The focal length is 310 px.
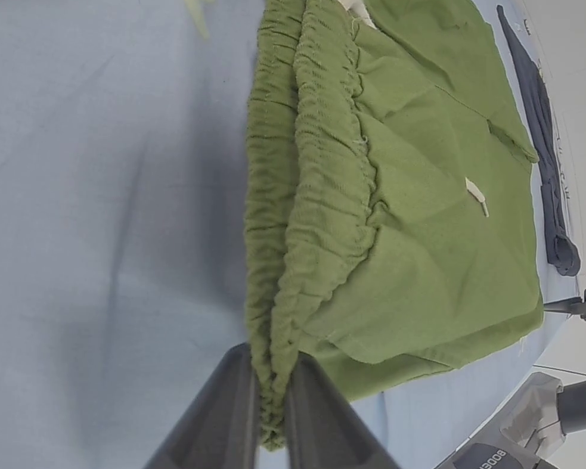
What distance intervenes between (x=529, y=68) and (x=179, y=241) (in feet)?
3.082

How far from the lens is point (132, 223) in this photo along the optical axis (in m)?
0.094

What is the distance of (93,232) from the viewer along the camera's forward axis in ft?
0.282

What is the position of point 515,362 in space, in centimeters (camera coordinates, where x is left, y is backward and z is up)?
(-28.9, -34.7, -17.3)

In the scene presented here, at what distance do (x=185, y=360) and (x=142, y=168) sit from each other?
6.8 centimetres

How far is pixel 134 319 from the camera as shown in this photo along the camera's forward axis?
0.093 metres

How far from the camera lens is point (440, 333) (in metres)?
0.118

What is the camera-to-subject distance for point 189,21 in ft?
0.349

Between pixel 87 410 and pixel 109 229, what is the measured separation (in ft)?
0.196

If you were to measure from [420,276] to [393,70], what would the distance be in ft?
0.300

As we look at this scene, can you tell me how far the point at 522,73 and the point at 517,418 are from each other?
26.40 inches

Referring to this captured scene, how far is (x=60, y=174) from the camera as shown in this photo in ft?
0.260

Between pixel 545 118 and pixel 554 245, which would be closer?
pixel 554 245

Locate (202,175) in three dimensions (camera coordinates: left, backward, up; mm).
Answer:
(33, -110, 21)

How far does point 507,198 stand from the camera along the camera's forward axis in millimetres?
309

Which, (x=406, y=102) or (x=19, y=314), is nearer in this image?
(x=19, y=314)

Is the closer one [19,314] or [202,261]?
[19,314]

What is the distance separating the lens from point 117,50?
0.292 feet

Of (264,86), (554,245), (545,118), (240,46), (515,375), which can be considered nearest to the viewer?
(264,86)

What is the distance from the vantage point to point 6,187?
6.9 centimetres

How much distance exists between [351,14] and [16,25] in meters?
0.138

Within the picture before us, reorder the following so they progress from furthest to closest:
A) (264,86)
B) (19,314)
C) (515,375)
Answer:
(515,375)
(264,86)
(19,314)

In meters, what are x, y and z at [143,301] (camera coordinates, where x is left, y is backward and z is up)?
(0.048, -0.095, -0.023)
